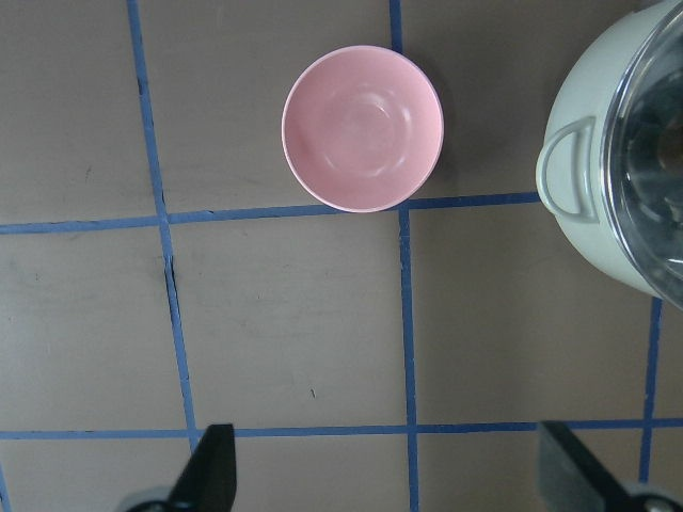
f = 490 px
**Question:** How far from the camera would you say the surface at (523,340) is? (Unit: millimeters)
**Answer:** 492

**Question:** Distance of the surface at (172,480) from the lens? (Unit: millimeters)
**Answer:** 555

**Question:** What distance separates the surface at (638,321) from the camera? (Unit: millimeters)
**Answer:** 480

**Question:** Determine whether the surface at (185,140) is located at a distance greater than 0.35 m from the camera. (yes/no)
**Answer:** yes

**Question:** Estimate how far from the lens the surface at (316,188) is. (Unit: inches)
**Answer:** 16.8

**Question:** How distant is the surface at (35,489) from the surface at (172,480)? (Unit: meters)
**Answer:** 0.168

